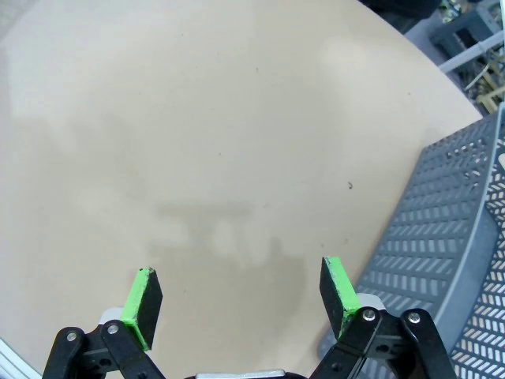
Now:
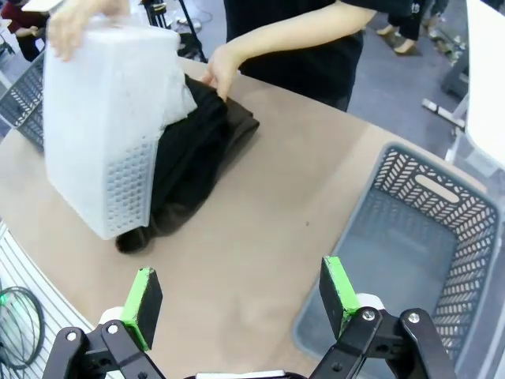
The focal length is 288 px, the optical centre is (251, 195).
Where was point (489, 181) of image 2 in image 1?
hidden
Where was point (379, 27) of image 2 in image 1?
out of view
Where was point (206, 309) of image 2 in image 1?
[177, 320]
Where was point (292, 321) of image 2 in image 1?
[314, 339]
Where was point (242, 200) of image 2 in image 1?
[249, 127]
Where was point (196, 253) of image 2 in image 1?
[159, 218]
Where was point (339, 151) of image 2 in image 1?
[396, 80]
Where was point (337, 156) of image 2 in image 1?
[393, 87]
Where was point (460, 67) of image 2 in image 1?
[457, 26]
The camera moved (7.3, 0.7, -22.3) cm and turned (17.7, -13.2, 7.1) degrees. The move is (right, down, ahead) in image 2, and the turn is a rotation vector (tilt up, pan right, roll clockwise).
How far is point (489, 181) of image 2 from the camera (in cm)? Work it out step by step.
In image 1: hidden, so can't triangulate
Estimated depth: about 137.8 cm
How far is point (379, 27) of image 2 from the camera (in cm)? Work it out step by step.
In image 1: out of view, so can't triangulate
Estimated depth: about 206.0 cm
